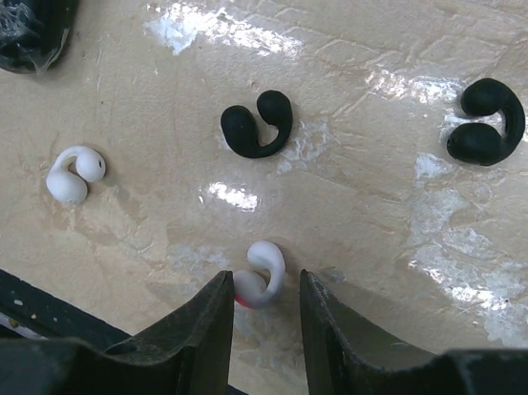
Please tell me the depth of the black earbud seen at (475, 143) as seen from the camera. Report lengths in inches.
4.7 in from the camera.
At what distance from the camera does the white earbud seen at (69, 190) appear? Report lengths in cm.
Estimated at 16.5 cm.
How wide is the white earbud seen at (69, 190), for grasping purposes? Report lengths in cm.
I'd estimate 1.7 cm.
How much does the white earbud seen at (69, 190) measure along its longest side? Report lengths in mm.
I make the white earbud seen at (69, 190) about 28 mm.
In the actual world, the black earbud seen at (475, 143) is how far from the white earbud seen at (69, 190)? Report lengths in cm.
Best guess: 16.1 cm.
